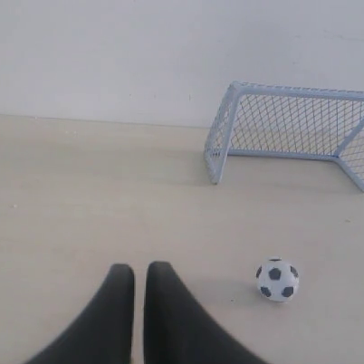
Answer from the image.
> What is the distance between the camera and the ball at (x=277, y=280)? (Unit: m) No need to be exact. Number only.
0.37
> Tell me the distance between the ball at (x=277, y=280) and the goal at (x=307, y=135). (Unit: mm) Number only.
348
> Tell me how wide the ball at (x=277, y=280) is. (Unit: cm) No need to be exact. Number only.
3
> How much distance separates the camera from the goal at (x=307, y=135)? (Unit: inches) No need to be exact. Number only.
26
